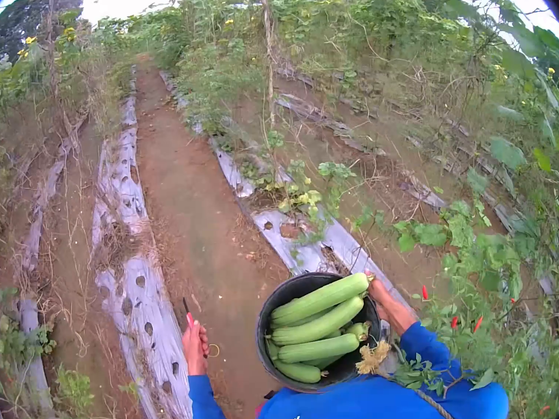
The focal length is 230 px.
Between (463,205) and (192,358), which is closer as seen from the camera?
(192,358)

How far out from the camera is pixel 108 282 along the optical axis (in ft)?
3.94

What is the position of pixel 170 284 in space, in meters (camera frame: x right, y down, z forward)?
(-0.778, 0.533, 1.420)

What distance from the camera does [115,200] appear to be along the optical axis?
5.457ft

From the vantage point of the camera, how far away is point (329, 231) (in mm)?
1601

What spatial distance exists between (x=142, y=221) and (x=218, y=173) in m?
0.89

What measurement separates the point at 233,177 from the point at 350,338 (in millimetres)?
1843

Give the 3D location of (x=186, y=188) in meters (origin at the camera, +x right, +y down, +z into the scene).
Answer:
(-0.935, -0.223, 2.145)

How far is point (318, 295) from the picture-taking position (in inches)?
20.83

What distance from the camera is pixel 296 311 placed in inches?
20.97

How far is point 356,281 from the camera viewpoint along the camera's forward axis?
1.634ft

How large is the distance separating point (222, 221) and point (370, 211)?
1.21 m

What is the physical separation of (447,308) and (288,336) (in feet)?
1.33

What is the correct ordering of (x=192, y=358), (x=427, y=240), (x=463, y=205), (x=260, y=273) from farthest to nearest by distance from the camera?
(x=260, y=273)
(x=427, y=240)
(x=463, y=205)
(x=192, y=358)

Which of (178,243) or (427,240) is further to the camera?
(178,243)

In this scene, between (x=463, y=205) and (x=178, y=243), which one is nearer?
(x=463, y=205)

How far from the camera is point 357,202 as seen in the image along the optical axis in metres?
1.15

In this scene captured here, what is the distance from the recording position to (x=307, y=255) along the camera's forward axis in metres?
1.49

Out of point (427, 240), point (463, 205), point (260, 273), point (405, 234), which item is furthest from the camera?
point (260, 273)

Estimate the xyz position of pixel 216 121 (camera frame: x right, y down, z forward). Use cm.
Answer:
(-68.2, -97.1, 228.5)

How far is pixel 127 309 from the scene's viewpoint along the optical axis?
3.664ft

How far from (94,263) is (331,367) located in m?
1.77

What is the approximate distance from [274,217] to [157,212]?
3.571ft
